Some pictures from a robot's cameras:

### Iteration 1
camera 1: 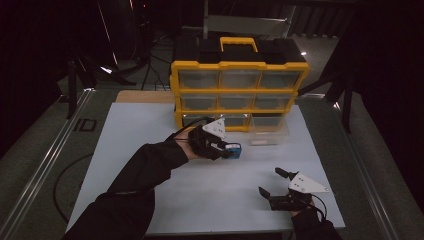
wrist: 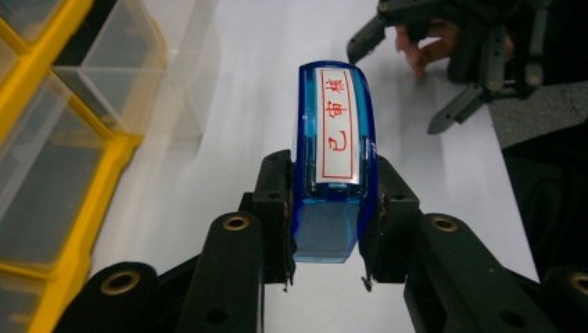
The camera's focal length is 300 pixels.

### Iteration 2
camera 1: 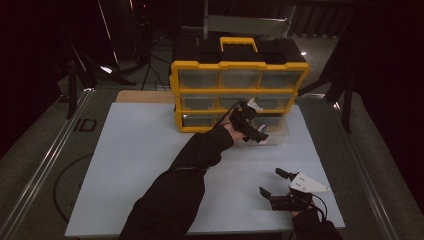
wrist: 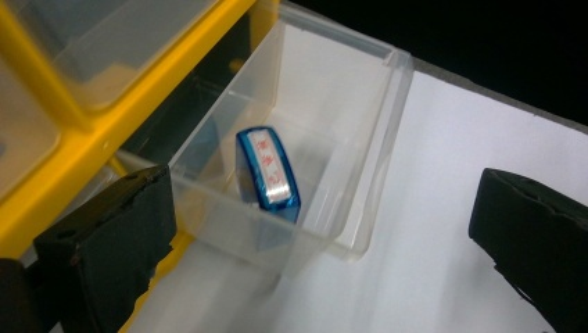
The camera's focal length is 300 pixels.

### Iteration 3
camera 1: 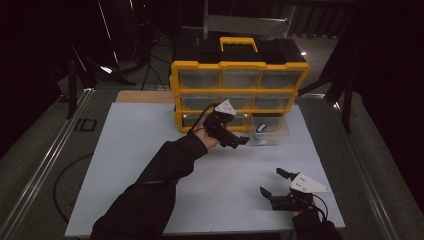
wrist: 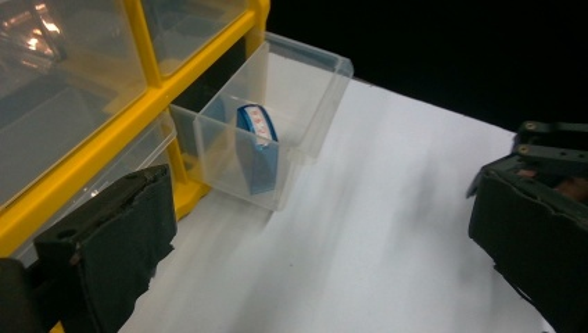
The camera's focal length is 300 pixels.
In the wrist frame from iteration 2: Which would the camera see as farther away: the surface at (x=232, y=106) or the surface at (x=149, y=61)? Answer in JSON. {"result": "surface at (x=232, y=106)"}
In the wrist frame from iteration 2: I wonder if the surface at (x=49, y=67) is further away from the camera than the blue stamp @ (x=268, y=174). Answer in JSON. {"result": false}
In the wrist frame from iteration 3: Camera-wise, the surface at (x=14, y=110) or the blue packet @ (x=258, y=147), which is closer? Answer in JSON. {"result": "surface at (x=14, y=110)"}
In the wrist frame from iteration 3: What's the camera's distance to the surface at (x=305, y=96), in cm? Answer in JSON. {"result_cm": 29.7}
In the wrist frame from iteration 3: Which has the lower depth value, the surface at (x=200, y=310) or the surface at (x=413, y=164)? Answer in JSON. {"result": "surface at (x=200, y=310)"}
